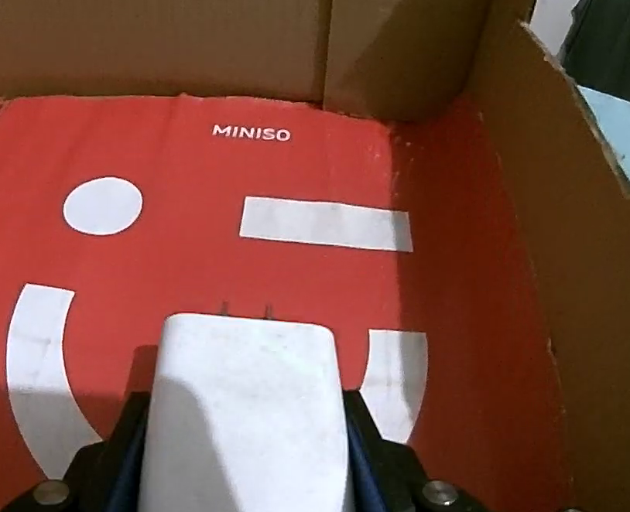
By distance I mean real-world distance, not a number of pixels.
pixel (303,401) distance from pixel (561,274): 8 centimetres.
3D dist pixel (433,376) to pixel (270,170): 11 centimetres.
pixel (65,211) depth from viewpoint: 17 centimetres.
